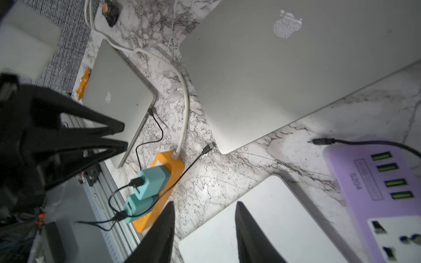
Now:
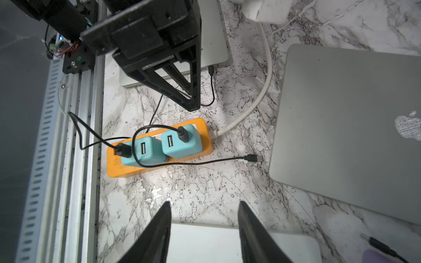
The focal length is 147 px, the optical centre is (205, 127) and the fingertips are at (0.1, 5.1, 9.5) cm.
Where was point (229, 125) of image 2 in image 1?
[180, 139]
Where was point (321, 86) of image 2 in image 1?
[214, 56]
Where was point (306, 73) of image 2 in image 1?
[199, 57]
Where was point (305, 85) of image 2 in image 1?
[204, 66]
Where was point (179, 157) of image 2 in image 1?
[160, 190]
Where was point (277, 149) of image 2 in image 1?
[214, 130]
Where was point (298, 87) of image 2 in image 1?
[201, 71]
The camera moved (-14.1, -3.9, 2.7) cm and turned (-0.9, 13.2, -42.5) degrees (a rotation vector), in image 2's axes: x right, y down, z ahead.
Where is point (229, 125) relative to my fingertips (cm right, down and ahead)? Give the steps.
Same point in image 1: (180, 139)
Lens distortion: small
Without the rotation = (180, 139) rotated by (0.9, -13.2, 42.5) degrees = (145, 104)
Disparity in x = 145 - 229 = -84 px
Pixels from centre = 145 - 205 = -60 px
Depth = (focal length * move right - pixels from centre * move ahead) / disparity = (147 * (-14.1) - (-60) * 2.7) / (-84) = (-2072.7 - (-162)) / (-84) = -1910.7 / (-84) = 22.7 cm
Right of the camera = (x - centre x) * depth / focal length = (229 - 205) * 22.7 / 147 = 3.7 cm
Down from the camera = (y - centre y) * depth / focal length = (125 - 127) * 22.7 / 147 = -0.3 cm
From the fingertips = (right, down, depth) - fingertips = (3.7, -0.3, 22.7) - (0.1, 5.1, 9.5) = (3.6, -5.4, 13.2) cm
Between the fingers? no
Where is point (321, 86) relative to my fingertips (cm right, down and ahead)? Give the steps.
Same point in image 1: (214, 56)
Lens distortion: small
Without the rotation = (214, 56) rotated by (0.9, -13.2, 42.5) degrees = (229, 68)
Disparity in x = 229 - 321 = -92 px
Pixels from centre = 229 - 205 = 24 px
Depth = (focal length * move right - pixels from centre * move ahead) / disparity = (147 * (-14.1) - 24 * 2.7) / (-92) = (-2072.7 - 64.8) / (-92) = -2137.5 / (-92) = 23.2 cm
Right of the camera ~ 18.3 cm
Down from the camera ~ -6.0 cm
From the fingertips = (right, down, depth) - fingertips = (18.3, -6.0, 23.2) - (0.1, 5.1, 9.5) = (18.2, -11.1, 13.7) cm
Between the fingers? no
